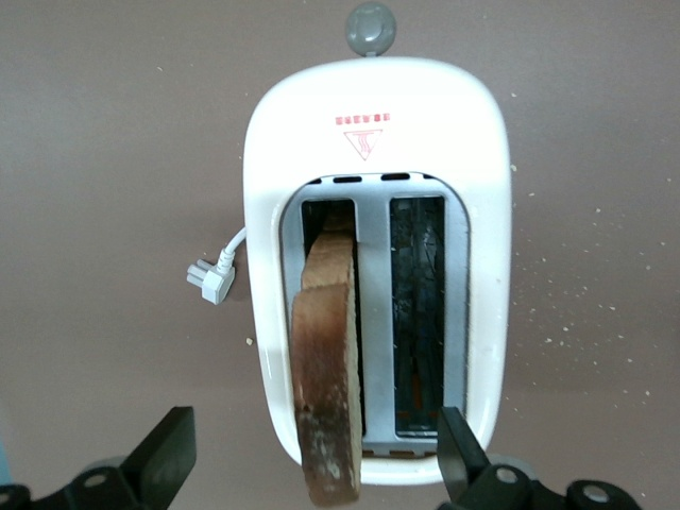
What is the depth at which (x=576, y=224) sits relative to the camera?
0.334 meters

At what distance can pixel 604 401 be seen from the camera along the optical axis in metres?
0.369

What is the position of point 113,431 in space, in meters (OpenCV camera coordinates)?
(-0.251, 0.188, 0.445)

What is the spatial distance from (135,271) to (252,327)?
0.408 ft

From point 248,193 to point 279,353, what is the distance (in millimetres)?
82

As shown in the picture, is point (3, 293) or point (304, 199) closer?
point (304, 199)

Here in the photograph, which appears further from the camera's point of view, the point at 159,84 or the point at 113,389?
the point at 113,389

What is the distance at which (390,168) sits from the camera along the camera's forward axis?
0.182 m

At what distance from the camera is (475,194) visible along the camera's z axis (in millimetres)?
181

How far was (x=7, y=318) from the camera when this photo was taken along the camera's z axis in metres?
0.423

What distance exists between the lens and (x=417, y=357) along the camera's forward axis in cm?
21.5

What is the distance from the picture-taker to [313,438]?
0.141 metres

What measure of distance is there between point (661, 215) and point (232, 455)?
456 mm

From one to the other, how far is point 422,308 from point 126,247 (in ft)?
1.001

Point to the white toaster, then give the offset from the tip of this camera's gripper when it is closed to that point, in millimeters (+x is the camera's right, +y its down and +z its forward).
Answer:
(372, 159), offset (23, -106, 17)

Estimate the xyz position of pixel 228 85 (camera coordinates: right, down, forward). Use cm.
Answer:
(-9.5, -14.4, 33.9)

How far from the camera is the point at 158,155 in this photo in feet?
1.183

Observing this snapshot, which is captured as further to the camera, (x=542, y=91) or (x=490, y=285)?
(x=542, y=91)
